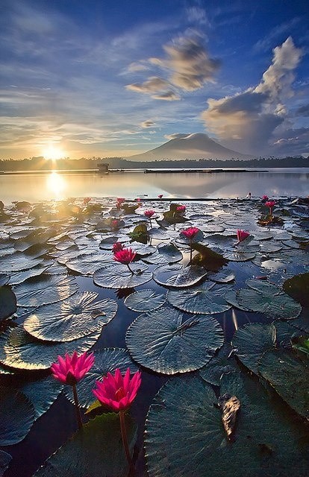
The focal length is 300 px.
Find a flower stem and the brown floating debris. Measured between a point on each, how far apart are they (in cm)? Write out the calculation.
Flower stem: pixel (125, 442), depth ≈ 57.0 cm
Brown floating debris: pixel (229, 413), depth ≈ 68.0 cm
Gap across the image ≈ 22.3 cm
Depth gap = 68.0 - 57.0 = 11.0 cm
Total distance = sqrt(gap across the image^2 + depth gap^2) = sqrt(22.3^2 + 11.0^2) = 24.9 cm
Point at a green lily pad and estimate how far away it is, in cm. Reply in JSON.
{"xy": [92, 451], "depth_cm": 60.8}
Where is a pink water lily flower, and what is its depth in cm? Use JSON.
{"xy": [118, 390], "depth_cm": 56.4}
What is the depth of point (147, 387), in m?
0.83
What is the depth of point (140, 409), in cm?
76.5
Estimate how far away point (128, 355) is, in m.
0.93
